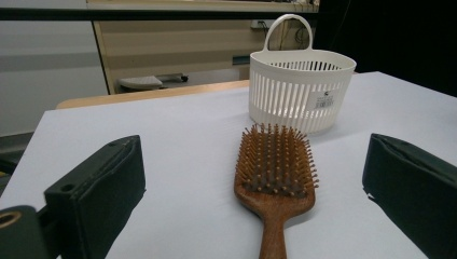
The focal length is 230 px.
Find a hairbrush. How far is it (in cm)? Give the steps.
Location: (275, 178)
Edges: (234, 191), (314, 191)
Apparent size = 314 - 234 = 80 px
True size ~ 8.0 cm
Depth = focal length * true size / apparent size = 230 * 8.0 / 80 = 23.0 cm
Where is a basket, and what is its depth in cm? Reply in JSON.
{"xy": [300, 85], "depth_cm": 30.7}
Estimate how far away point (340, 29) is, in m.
1.309
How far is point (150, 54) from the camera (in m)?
1.386
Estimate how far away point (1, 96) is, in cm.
113.6
